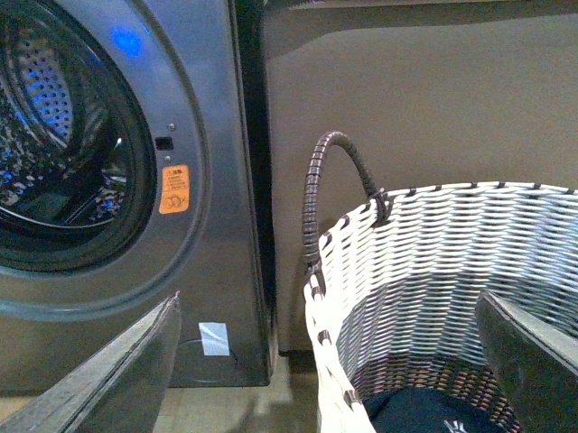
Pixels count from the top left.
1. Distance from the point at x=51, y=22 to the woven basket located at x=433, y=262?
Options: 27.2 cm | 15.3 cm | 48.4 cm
48.4 cm
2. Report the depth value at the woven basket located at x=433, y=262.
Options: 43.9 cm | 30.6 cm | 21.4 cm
43.9 cm
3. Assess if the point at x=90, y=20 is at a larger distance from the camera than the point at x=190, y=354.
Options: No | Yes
No
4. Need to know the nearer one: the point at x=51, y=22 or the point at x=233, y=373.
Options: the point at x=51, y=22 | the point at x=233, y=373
the point at x=51, y=22
